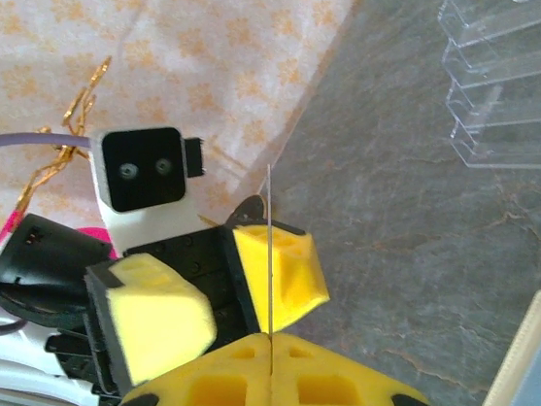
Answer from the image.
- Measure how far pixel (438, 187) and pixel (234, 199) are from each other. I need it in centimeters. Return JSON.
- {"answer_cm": 47.2}
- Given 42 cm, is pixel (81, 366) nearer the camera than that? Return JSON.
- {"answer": true}
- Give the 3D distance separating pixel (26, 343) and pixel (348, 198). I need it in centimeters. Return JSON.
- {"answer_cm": 34.3}
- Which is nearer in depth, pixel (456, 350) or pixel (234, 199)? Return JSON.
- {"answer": "pixel (456, 350)"}
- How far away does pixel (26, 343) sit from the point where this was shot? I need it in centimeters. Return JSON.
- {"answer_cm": 29.1}
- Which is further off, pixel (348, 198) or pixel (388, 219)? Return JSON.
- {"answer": "pixel (348, 198)"}
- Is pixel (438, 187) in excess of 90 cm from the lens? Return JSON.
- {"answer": false}
